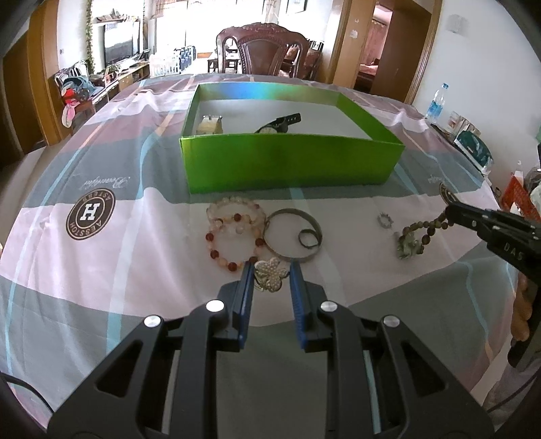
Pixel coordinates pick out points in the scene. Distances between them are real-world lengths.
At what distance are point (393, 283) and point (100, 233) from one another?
1.036 ft

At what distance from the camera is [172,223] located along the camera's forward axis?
19.1 centimetres

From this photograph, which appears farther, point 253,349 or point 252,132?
point 252,132

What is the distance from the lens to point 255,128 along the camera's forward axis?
333 mm

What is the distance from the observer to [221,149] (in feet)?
0.609

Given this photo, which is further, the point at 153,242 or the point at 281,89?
the point at 281,89

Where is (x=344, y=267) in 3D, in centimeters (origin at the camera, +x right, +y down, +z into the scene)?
(7.0, 5.1, 18.6)

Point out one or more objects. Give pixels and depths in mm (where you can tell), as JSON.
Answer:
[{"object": "water bottle", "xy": [438, 100]}, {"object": "pearl flower brooch", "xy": [270, 279], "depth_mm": 118}, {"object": "silver bangle", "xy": [292, 236]}, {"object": "chair", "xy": [267, 50], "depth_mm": 778}, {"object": "green box", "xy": [291, 165], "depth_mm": 220}, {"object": "brown bead string", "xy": [425, 230]}]

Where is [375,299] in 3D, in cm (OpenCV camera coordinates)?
(9.8, 8.0, 16.6)

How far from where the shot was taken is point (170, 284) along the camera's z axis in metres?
0.154

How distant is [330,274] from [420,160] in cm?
38.8

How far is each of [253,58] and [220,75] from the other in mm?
346

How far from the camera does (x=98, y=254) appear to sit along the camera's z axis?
0.155m

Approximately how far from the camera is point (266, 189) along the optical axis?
0.242 metres

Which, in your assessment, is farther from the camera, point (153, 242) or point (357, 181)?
point (357, 181)

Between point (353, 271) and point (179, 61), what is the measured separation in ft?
16.215

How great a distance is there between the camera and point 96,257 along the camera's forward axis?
0.499 ft

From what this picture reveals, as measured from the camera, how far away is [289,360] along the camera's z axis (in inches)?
4.99
